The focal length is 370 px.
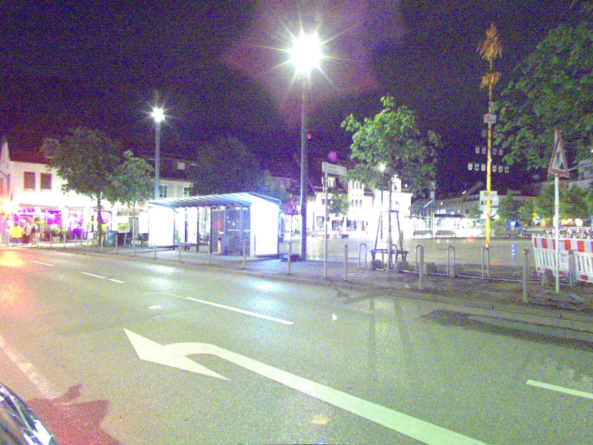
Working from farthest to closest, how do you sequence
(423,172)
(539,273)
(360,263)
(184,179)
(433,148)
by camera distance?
1. (184,179)
2. (360,263)
3. (433,148)
4. (423,172)
5. (539,273)

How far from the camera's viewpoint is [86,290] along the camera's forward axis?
8472mm

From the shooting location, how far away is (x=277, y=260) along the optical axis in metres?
14.8

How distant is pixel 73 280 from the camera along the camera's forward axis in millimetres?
10080

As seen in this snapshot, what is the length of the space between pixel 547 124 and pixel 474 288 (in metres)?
4.12

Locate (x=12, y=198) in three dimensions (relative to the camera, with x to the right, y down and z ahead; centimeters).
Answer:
(-2493, -200, 3340)

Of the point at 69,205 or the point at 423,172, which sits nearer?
the point at 423,172

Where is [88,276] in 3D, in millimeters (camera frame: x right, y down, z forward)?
(-5952, 1504, 10818)

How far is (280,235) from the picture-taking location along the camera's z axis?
15.6m

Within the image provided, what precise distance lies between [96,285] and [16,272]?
16.6 feet

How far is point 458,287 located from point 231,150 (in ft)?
97.5

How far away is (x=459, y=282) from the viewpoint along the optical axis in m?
8.88

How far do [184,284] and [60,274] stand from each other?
4.96 m

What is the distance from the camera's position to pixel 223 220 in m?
18.1

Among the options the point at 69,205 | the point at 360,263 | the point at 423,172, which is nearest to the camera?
the point at 423,172

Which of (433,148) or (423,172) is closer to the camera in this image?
(423,172)

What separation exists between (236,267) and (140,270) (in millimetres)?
3097

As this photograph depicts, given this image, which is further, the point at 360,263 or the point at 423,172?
the point at 360,263

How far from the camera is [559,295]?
6.14m

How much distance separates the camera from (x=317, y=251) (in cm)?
1984

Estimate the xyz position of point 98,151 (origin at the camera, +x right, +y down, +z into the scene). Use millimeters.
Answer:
(-14134, -4979, 26974)

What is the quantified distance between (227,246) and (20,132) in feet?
99.7

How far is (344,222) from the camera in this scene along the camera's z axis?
214 ft
